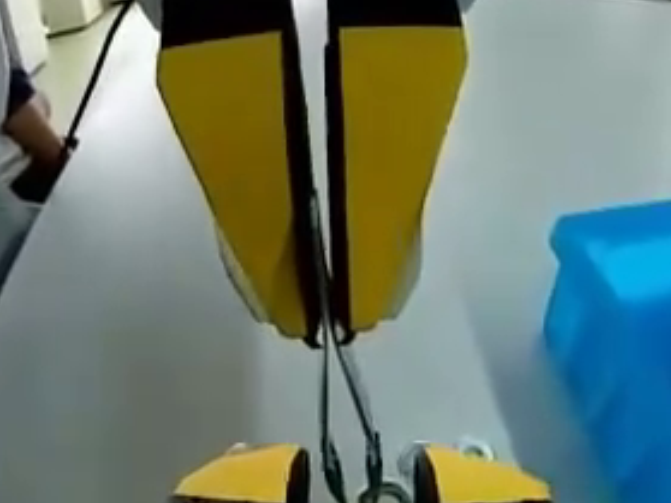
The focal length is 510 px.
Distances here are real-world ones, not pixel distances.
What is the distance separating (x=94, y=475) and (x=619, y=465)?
0.587 feet

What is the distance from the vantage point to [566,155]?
0.298 m

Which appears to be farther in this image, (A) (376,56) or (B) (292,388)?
(B) (292,388)

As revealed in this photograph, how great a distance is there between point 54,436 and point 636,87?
48.7 centimetres

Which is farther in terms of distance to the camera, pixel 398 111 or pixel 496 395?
pixel 496 395

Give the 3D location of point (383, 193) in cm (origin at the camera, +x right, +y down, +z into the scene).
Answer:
(0.7, -0.8, 7.3)

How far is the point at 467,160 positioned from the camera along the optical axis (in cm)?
29.7

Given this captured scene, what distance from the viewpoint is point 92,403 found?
0.181m

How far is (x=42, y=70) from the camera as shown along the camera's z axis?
281.6 centimetres

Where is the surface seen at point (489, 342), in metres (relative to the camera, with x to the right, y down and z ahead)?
(0.061, 0.037, 0.195)

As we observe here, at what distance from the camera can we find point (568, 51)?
448 mm

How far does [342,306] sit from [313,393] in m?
0.117

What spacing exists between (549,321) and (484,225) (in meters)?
0.078

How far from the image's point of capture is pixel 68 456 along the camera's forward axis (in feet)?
0.530

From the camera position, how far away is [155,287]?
0.751ft

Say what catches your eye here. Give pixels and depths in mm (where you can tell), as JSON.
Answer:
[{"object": "blue container", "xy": [652, 239], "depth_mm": 174}, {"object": "tweezers", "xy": [345, 359]}]

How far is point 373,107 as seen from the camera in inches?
2.85

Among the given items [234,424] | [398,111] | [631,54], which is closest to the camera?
[398,111]
